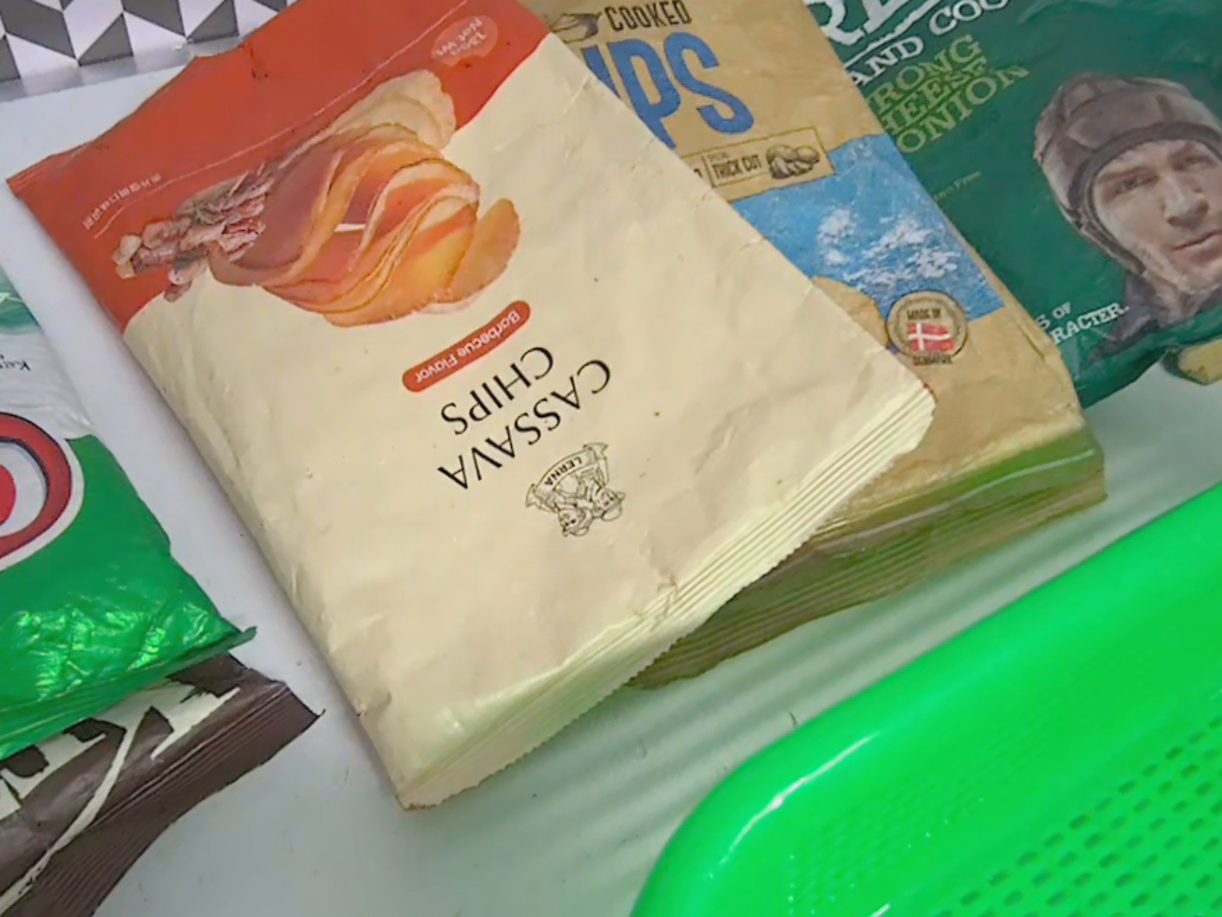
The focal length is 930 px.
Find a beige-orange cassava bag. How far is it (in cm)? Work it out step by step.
Position in the image: (522, 393)
Endpoints: (229, 491), (705, 186)
Apparent size = √((705 − 229)² + (491 − 186)²) = 565 px
Actual size ≈ 19.0 cm
Depth = focal length × actual size / apparent size = 930 × 19.0 / 565 = 31.3 cm
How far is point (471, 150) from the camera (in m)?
0.35
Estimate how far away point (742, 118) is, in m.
0.39
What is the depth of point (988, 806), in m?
0.28
